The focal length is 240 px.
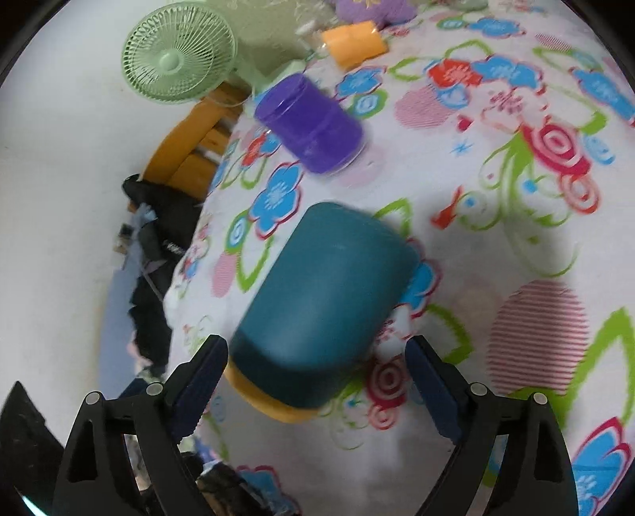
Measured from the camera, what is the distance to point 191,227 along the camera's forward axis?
88.3cm

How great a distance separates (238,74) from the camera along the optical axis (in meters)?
0.362

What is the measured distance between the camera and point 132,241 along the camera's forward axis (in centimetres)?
103.7

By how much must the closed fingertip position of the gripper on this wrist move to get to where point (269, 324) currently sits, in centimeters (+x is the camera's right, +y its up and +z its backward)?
(-2.3, 1.1, 1.5)

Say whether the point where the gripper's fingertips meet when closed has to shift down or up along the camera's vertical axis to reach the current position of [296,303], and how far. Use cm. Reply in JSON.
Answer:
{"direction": "up", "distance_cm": 2.2}

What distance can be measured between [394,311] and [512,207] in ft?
0.306

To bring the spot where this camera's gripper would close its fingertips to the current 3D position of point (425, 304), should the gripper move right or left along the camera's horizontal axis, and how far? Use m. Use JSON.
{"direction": "right", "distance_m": 0.058}

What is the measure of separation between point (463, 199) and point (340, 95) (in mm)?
217

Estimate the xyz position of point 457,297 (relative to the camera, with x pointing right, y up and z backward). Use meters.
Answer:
(0.074, -0.014, -0.112)

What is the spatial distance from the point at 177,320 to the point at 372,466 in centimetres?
34.3

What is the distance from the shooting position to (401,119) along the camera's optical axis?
170 millimetres

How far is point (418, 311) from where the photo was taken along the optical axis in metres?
0.124

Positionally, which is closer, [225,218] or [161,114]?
[225,218]

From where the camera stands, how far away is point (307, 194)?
21.6 cm

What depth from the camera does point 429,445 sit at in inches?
3.66

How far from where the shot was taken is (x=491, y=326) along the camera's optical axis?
0.095 m

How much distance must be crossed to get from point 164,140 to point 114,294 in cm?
81.3

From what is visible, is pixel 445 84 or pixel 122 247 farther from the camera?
pixel 122 247

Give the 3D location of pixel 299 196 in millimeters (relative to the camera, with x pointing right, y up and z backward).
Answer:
(-16, 71, -224)

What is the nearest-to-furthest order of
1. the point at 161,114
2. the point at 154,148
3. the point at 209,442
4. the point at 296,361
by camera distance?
the point at 296,361
the point at 209,442
the point at 161,114
the point at 154,148

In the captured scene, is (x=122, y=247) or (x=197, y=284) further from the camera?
(x=122, y=247)

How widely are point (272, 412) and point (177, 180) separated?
0.983 m

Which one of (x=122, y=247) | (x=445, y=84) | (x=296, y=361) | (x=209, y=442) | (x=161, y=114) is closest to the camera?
(x=296, y=361)

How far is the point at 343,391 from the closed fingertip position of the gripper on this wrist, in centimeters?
4.1

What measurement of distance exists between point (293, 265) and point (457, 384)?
0.286 ft

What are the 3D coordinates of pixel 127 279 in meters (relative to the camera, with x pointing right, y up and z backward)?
(-0.976, -0.043, -0.991)

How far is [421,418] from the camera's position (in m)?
0.102
